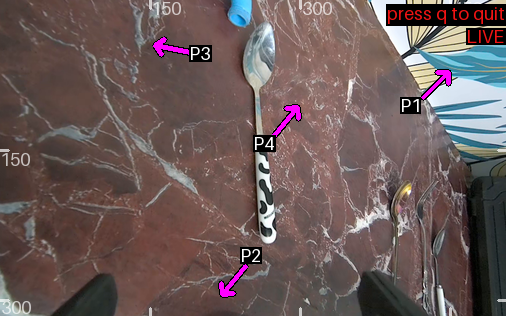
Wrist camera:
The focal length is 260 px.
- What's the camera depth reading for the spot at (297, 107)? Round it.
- Looking through the camera, the spot at (297, 107) is about 28 cm away.
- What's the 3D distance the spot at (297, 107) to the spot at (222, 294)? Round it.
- The actual distance between the spot at (297, 107) and the spot at (222, 294) is close to 18 cm.
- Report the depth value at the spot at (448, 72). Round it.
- The spot at (448, 72) is at a depth of 51 cm.
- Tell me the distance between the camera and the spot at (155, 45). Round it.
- Along the camera's viewing axis, the spot at (155, 45) is 18 cm out.
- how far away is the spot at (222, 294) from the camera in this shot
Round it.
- Relative to the camera, the spot at (222, 294) sits at a depth of 21 cm.
